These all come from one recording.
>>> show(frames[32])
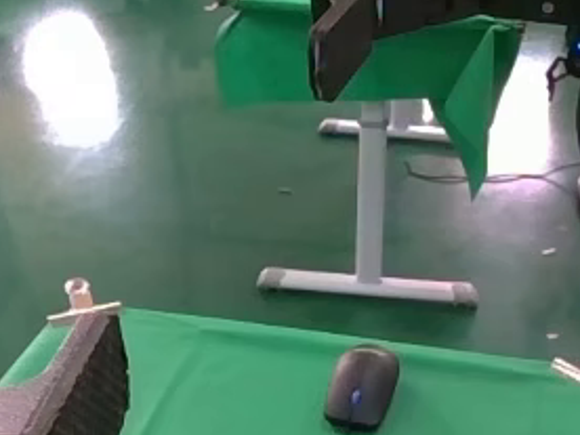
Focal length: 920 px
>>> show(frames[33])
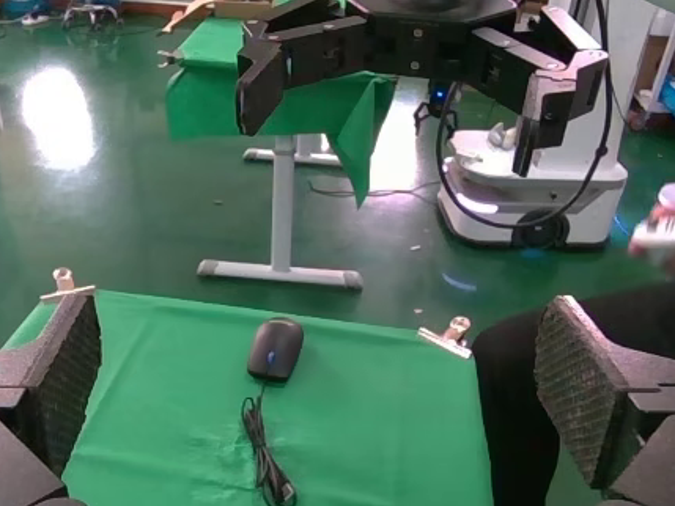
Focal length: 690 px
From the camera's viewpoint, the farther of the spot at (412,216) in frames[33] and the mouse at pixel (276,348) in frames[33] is the spot at (412,216) in frames[33].
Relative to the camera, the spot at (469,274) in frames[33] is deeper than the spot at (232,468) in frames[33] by 1.57 metres.
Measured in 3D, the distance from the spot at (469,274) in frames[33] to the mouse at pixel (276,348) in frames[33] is 1.51 metres.
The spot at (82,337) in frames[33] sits 0.14 metres from the camera.
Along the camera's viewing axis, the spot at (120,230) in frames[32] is 2.44 metres out.
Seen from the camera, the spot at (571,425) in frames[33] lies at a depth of 0.14 metres.
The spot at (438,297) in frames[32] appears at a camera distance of 2.09 metres.
